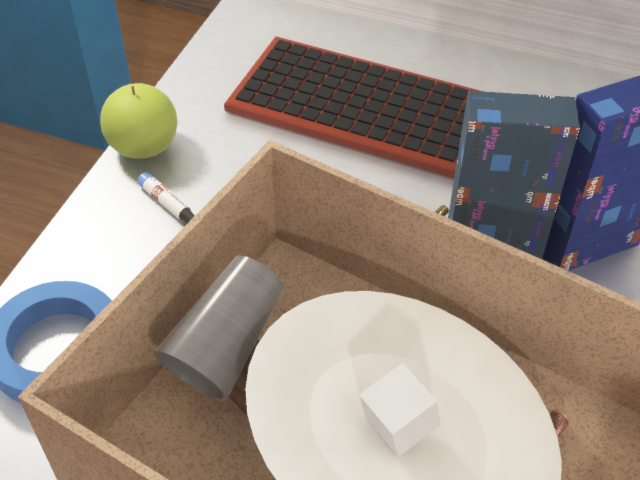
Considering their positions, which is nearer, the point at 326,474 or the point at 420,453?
the point at 326,474

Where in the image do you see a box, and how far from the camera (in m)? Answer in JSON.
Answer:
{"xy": [600, 180], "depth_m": 0.752}

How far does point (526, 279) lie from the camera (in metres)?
0.71

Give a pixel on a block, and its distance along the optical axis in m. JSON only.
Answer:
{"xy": [400, 409], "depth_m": 0.622}

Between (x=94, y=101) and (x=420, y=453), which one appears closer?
(x=420, y=453)

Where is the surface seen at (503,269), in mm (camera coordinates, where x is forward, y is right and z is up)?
(713, 144, -23)

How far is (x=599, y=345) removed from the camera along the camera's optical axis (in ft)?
2.33

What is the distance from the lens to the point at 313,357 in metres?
0.69

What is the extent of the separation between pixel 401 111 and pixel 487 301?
0.29 meters

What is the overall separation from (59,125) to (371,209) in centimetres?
155.7

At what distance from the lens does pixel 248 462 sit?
0.71 meters

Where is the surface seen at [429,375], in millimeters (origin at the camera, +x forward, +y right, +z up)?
(713, 86, -106)

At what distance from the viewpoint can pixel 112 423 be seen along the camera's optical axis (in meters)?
0.73

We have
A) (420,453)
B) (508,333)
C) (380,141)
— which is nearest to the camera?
(420,453)

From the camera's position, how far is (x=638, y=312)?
66.3cm

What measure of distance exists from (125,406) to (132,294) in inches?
4.54

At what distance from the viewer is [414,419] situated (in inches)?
24.32

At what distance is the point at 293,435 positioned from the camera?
628mm

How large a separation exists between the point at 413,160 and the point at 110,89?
4.372 feet
